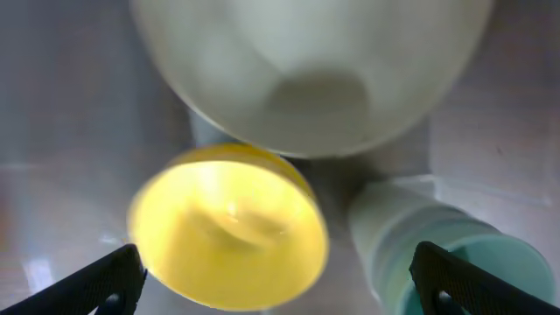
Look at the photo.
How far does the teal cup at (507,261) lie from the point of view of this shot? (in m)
0.143 metres.
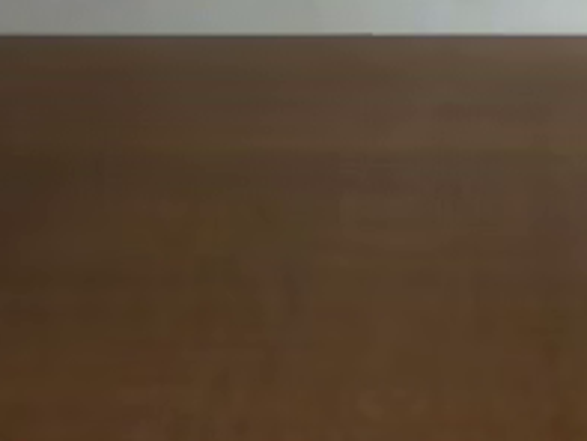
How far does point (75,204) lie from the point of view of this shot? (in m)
0.494 metres.
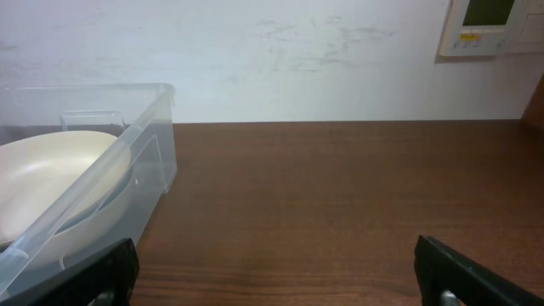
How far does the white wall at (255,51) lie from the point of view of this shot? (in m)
0.562 metres.
